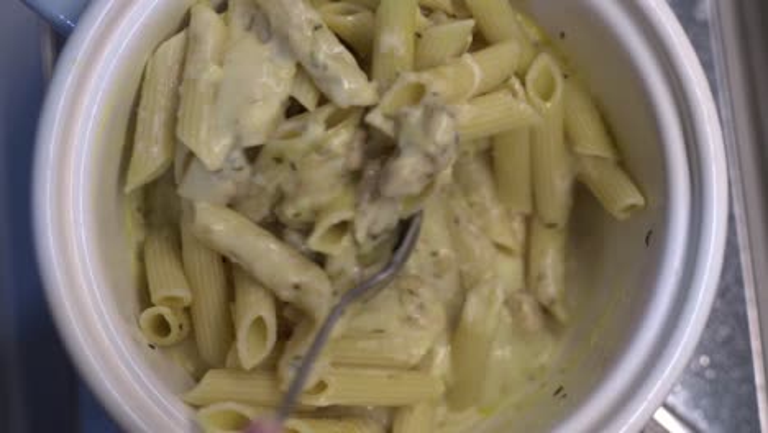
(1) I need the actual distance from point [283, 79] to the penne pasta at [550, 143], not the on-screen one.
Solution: Around 8.2 centimeters, point to point.
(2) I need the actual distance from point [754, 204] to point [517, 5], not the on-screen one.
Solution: Around 13.2 centimeters, point to point.
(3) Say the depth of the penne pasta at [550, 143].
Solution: The penne pasta at [550, 143] sits about 40.2 centimeters away.
